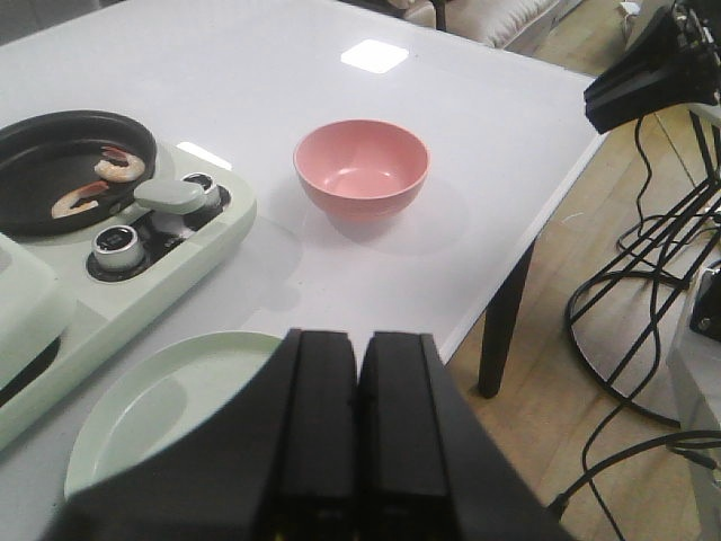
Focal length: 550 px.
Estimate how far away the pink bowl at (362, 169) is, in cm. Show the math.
Actual size ≈ 12.9 cm
Edges: (296, 169), (427, 169)
Size in pixels = 427 - 296 = 131 px
Distance = focal length * actual size / size in pixels = 550 * 12.9 / 131 = 54.2 cm
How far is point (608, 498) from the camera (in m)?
1.117
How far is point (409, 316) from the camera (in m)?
0.474
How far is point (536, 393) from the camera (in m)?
1.287
